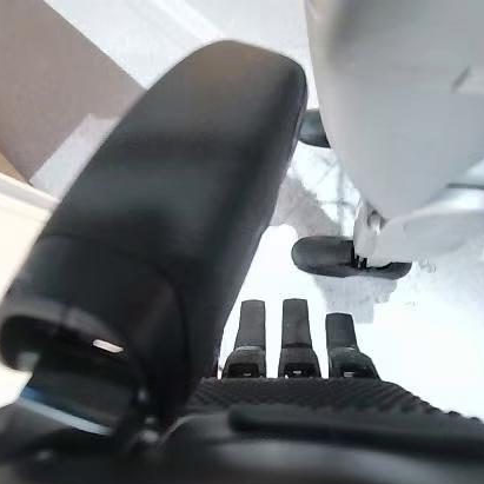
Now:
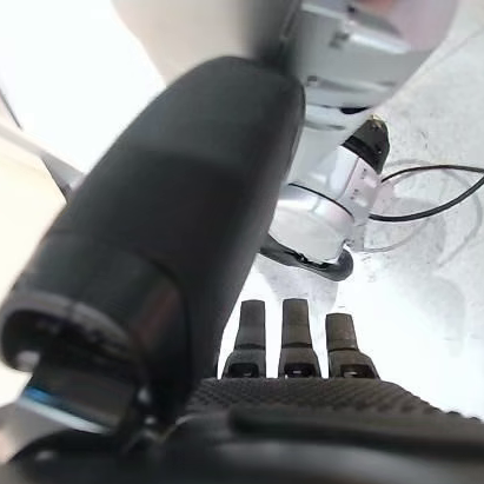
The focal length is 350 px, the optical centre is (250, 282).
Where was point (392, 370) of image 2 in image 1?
[476, 359]
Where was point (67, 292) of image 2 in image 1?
on the gripper
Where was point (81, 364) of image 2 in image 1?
on the gripper
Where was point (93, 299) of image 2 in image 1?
on the gripper
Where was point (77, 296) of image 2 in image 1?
on the gripper
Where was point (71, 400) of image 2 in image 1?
on the gripper
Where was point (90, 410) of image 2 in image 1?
on the gripper
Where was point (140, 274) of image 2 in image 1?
on the gripper
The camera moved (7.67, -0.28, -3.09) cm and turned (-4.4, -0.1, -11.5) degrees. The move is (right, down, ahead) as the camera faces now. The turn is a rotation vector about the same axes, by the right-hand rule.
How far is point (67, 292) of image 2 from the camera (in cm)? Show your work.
Match in image 1: it moves with the camera, so can't triangulate
Depth: about 4.7 cm
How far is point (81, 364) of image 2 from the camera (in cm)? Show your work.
Match in image 1: it moves with the camera, so can't triangulate
Depth: about 5.3 cm
